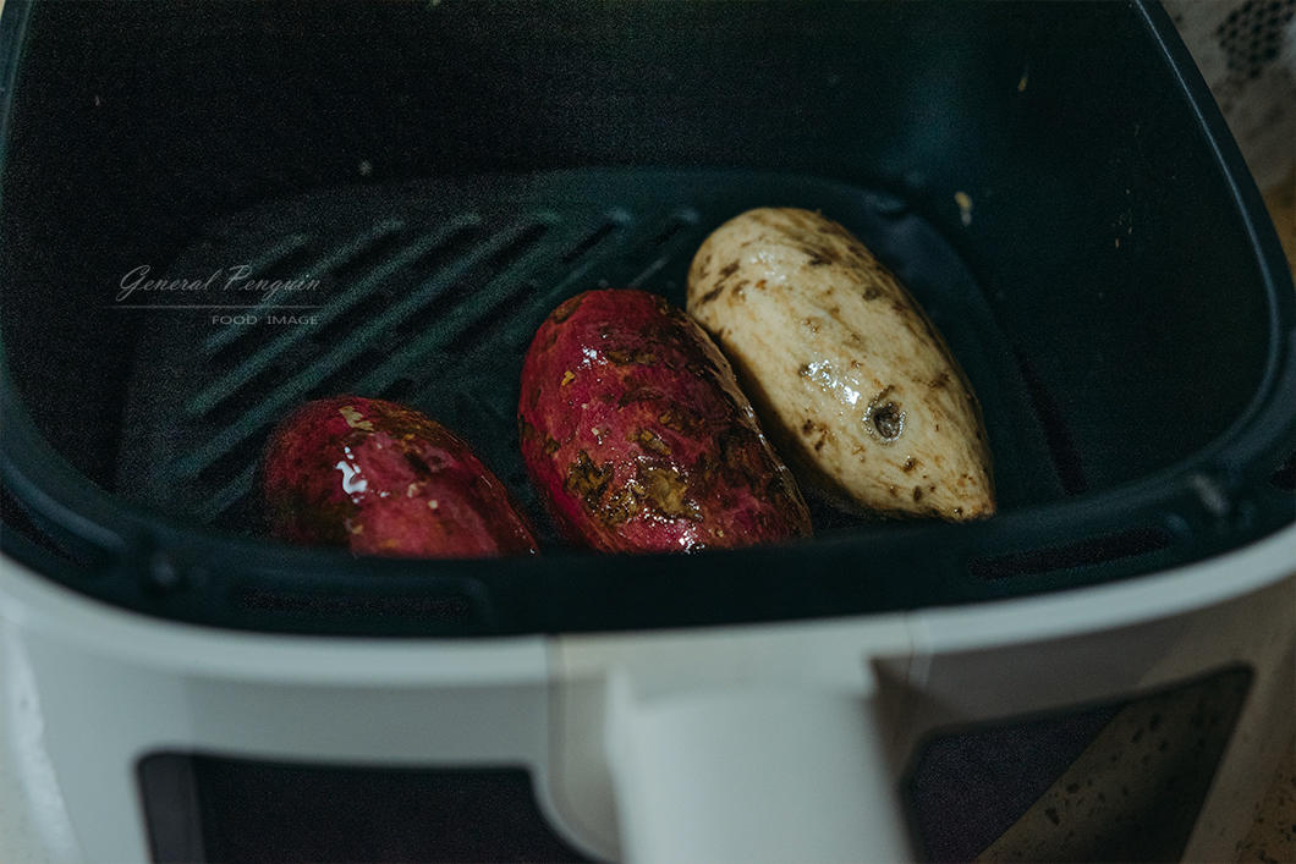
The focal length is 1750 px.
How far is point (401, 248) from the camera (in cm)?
63.6
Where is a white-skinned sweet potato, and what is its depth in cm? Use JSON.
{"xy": [844, 364], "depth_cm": 53.6}
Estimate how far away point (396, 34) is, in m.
0.621
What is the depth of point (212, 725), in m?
0.397
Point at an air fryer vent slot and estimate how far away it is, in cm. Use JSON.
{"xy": [1072, 554], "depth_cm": 49.7}
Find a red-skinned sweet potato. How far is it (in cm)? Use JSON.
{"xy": [648, 432], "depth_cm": 50.4}
